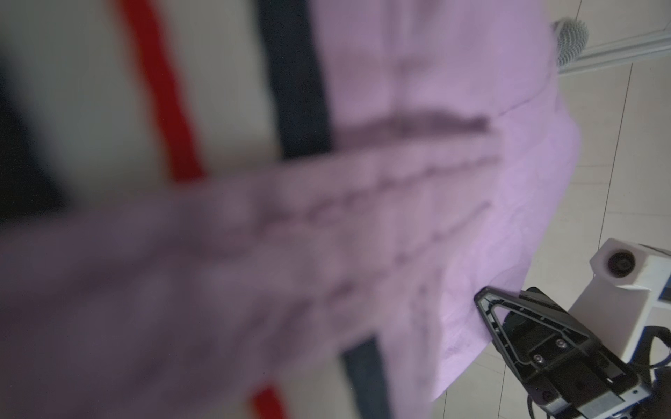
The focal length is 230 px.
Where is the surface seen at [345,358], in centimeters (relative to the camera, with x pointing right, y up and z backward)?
(0.5, -4.7, -8.1)

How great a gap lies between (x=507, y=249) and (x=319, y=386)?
0.202 meters

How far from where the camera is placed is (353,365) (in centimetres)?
8.4

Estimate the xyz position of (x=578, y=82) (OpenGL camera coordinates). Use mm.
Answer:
(586, 288, -554)

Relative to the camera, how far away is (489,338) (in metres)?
0.246

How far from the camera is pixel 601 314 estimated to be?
0.201m

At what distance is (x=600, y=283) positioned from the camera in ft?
0.691

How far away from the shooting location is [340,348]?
8.0cm

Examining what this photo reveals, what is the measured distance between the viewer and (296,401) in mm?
68

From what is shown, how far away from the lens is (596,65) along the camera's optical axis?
1.700ft

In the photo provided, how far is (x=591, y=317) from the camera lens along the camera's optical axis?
205 mm

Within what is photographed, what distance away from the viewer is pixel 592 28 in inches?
17.80

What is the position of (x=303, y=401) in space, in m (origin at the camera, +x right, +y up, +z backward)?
(-0.008, -0.051, -0.068)

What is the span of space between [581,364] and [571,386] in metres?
0.019

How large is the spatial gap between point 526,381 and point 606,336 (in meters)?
0.073
